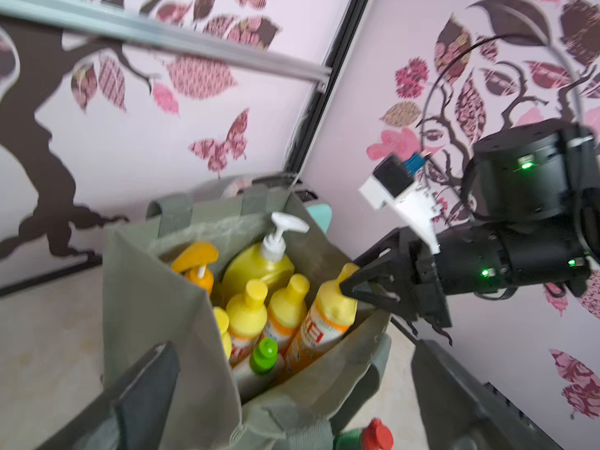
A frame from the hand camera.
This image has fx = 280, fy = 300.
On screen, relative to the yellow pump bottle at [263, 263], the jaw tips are lower.
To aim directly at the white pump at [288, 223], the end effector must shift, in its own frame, down.
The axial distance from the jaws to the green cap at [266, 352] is 15.6 cm.
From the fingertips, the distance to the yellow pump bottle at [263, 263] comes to 30.9 cm.
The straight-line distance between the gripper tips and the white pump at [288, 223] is 28.4 cm.
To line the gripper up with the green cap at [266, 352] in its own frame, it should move 3.2 cm to the left and 20.9 cm down.
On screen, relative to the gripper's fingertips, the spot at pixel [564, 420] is lower.
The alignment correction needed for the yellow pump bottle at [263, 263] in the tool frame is 4.3 cm to the left and 16.5 cm down.
